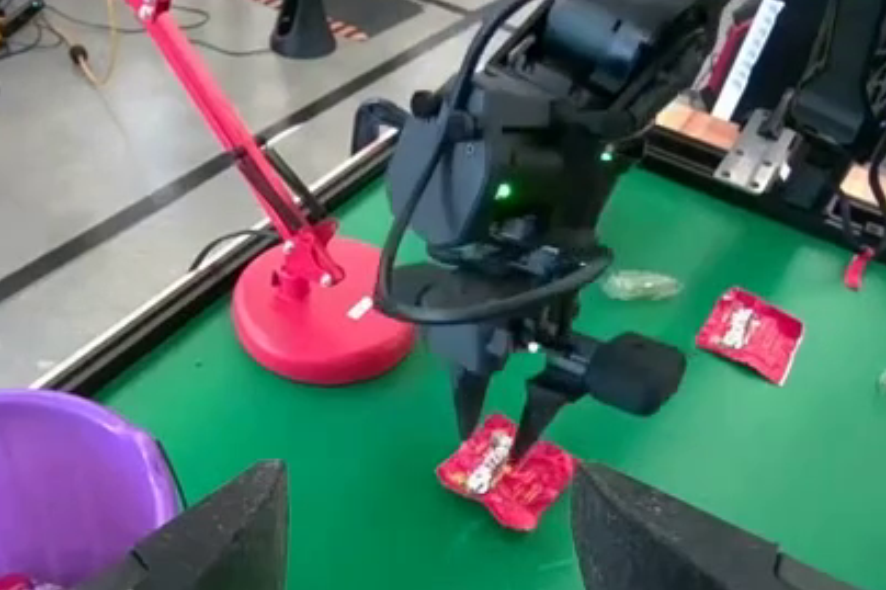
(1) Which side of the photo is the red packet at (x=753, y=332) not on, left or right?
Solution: left
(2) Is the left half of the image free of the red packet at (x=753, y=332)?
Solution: yes
